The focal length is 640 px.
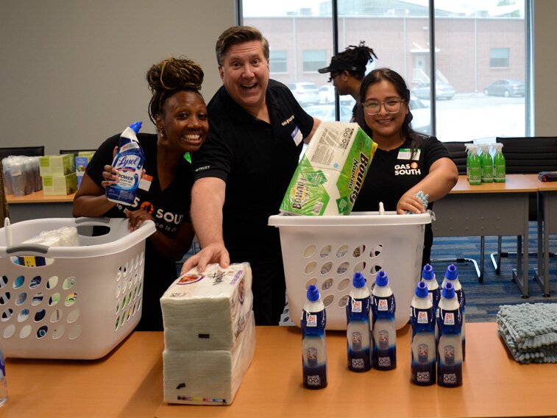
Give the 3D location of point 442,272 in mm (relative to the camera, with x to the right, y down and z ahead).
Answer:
(1305, 506, 5099)

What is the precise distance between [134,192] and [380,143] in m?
0.90

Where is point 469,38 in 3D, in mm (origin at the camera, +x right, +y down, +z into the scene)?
(2212, -1978, 7448)

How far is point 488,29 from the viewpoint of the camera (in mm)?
7423

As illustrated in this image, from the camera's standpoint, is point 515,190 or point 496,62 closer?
point 515,190

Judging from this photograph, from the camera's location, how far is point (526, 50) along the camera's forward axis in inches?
292

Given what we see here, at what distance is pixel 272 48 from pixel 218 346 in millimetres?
6508

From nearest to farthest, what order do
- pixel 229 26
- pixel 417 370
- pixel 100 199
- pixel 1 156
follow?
pixel 417 370, pixel 100 199, pixel 1 156, pixel 229 26

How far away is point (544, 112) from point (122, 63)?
4.78 meters

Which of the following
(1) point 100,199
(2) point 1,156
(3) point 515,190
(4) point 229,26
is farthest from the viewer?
(4) point 229,26

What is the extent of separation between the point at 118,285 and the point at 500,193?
11.1 ft

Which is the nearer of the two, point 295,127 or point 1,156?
point 295,127

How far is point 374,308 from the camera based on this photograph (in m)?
1.43

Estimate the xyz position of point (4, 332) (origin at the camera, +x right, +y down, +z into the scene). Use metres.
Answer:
(-0.68, 0.31, 1.58)

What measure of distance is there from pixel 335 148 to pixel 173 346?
677 millimetres

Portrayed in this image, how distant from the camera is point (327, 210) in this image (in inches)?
64.1

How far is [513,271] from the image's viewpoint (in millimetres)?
4846

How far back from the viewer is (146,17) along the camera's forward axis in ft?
23.4

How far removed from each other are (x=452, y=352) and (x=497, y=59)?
683cm

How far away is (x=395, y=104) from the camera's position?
211 centimetres

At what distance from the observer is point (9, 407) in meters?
1.40

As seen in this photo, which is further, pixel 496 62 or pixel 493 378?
pixel 496 62

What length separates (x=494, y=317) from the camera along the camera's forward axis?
163 inches
